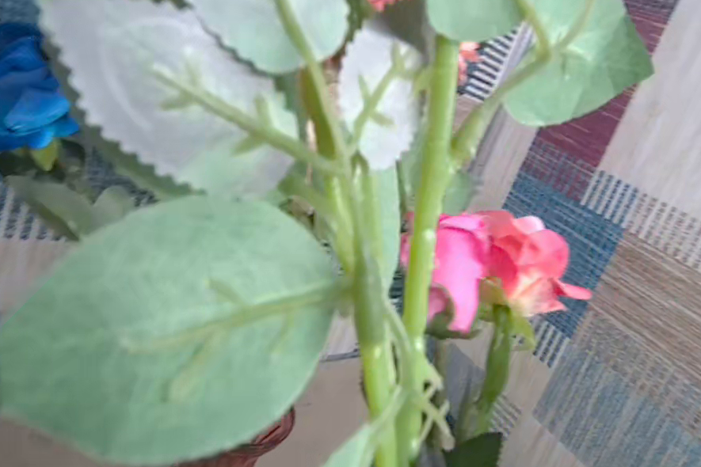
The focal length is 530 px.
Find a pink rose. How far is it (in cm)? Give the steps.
Location: (531, 251)
Edge pixels: (505, 212), (553, 311)
Apparent size = √((553 - 505)² + (311 - 212)²) = 110 px
True size ≈ 6.1 cm
Distance = focal length × true size / apparent size = 530 × 6.1 / 110 = 29.4 cm
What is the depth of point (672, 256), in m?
0.756
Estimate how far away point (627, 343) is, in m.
0.790
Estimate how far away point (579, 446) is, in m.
0.825
